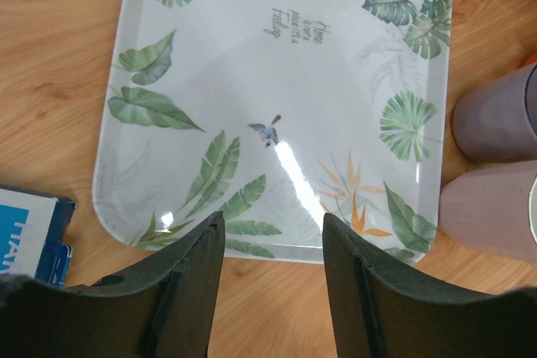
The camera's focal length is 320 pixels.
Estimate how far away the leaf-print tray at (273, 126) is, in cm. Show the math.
Physical size: about 31.1 cm
Edge pixels: (103, 114), (442, 134)
Size in the image = sqrt((442 - 103)^2 + (134 - 114)^2) = 340 px
Depth = focal length * physical size / size in the image = 320 * 31.1 / 340 = 29.3 cm
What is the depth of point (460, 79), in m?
0.36
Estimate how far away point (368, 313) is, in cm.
7.9
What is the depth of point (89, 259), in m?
0.25
